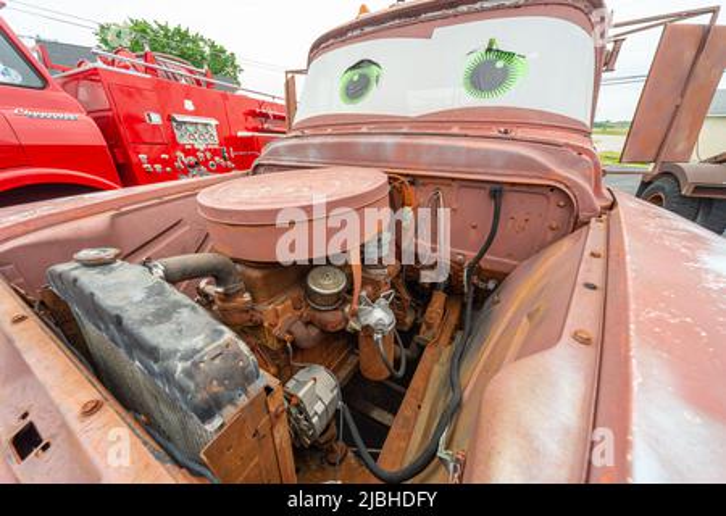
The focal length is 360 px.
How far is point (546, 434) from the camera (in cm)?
52.4
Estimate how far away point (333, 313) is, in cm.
109.2
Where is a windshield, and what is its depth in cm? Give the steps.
Pixel: (458, 71)
Edges: (307, 84), (594, 62)
Apparent size = √((594 − 307)² + (84 − 62)²) = 288 px
Real size ≈ 120.3 cm
Depth = focal length × real size / apparent size = 360 × 120.3 / 288 = 150.4 cm
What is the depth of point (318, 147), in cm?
153.5
